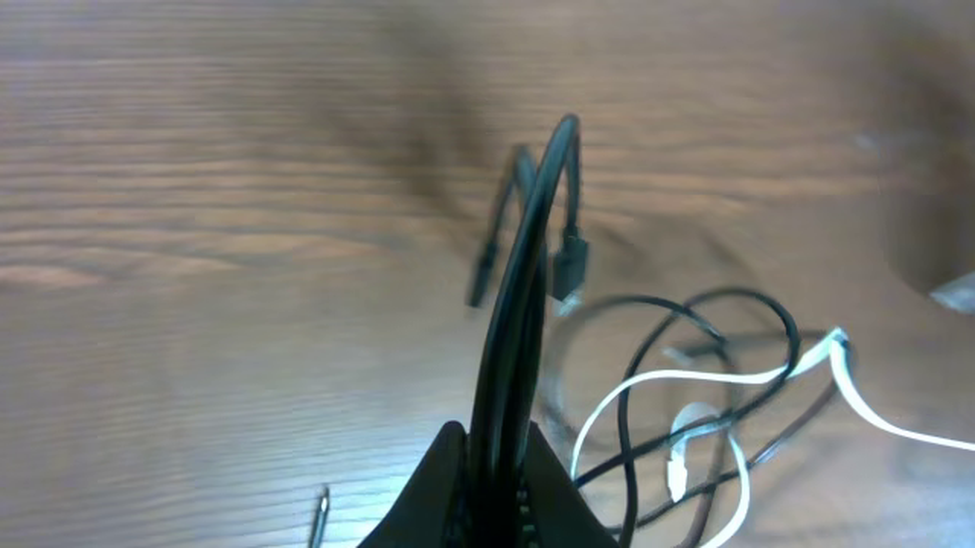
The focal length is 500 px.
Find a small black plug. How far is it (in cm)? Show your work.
Location: (570, 259)
Edge pixels: (564, 301), (573, 236)
Size in pixels = sqrt((573 - 564)^2 + (301 - 236)^2) = 66 px
True size ≈ 4.6 cm
Depth = focal length * true size / size in pixels = 500 * 4.6 / 66 = 34.8 cm
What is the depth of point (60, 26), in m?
0.304
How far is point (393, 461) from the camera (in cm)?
30.5
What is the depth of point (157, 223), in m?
0.299
